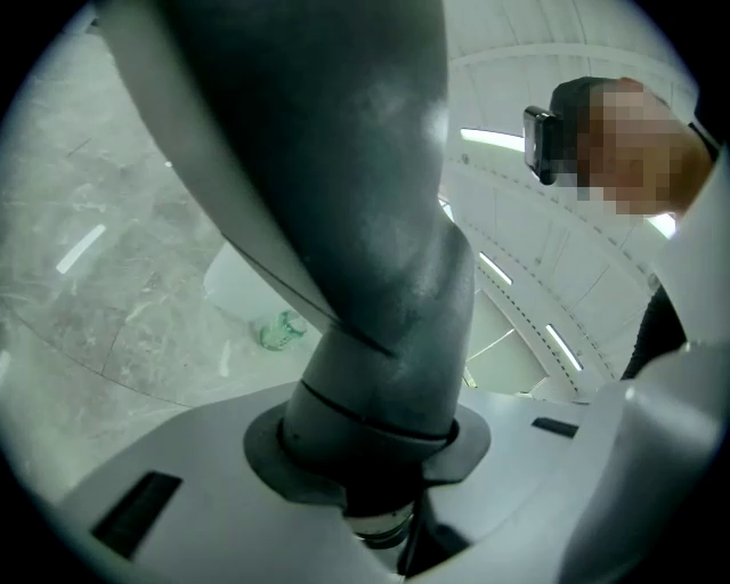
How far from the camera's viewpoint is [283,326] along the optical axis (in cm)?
47.6

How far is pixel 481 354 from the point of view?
418.5cm

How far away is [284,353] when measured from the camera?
0.56 meters

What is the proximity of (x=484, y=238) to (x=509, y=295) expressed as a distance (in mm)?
1938

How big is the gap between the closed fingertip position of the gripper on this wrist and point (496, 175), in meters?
3.73

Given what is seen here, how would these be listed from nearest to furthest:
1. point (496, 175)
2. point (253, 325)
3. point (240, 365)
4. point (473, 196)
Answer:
point (240, 365), point (253, 325), point (496, 175), point (473, 196)

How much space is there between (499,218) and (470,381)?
4210 millimetres

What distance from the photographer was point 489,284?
4.84 metres

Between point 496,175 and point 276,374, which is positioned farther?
point 496,175

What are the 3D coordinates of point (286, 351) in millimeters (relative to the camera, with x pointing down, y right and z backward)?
(231, -280, -576)

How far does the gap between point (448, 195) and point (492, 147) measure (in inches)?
70.69

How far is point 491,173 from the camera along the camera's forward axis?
2.32 meters

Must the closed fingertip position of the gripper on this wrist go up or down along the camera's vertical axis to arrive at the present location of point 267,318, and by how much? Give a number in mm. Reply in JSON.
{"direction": "down", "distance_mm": 47}

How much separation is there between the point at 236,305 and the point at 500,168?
3.70m

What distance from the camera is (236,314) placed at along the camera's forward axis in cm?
47.4

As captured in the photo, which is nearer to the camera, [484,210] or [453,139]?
[453,139]

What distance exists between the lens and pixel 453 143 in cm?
258.2

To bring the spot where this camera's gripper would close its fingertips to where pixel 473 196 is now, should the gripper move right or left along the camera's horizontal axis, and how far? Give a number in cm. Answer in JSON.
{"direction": "right", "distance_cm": 245.8}

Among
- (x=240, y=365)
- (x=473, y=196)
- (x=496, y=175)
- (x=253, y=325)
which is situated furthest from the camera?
(x=473, y=196)

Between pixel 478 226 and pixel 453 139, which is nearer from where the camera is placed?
pixel 453 139

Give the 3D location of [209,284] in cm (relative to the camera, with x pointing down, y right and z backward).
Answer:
(-1.1, -46.0, -41.3)

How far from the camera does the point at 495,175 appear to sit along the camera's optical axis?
2255mm

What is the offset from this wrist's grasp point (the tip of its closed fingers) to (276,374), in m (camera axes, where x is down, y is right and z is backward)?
(0.222, -0.287, -0.374)

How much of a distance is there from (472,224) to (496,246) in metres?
0.95

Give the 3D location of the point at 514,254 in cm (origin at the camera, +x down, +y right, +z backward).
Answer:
(-75.5, 339.1, -312.7)

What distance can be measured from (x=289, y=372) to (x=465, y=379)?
526.2cm

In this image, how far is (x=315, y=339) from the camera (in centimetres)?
68.2
